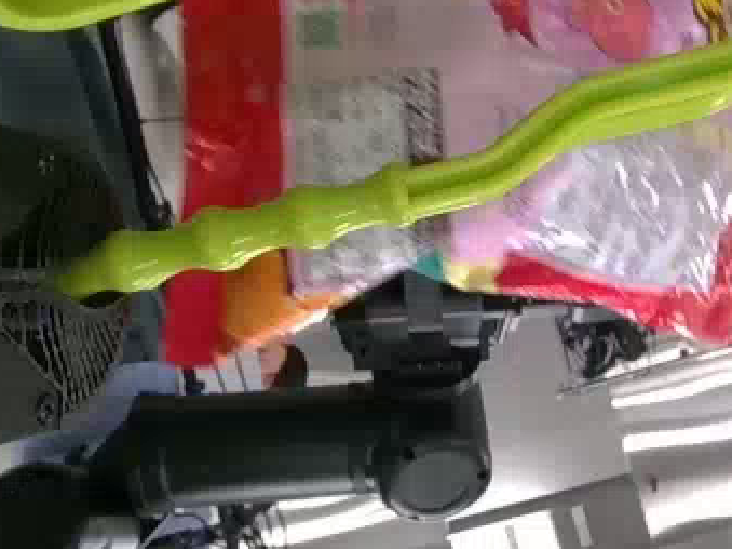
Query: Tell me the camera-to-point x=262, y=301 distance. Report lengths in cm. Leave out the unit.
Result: 23.3
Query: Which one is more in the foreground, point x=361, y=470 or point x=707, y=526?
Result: point x=361, y=470
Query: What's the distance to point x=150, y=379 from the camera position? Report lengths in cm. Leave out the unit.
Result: 126.0
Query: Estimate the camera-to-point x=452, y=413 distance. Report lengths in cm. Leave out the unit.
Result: 54.6
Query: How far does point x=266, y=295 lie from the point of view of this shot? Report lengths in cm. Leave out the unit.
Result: 23.3
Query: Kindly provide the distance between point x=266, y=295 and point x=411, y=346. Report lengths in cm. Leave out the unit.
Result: 28.8
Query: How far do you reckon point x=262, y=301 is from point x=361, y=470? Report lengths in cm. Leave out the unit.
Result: 34.5
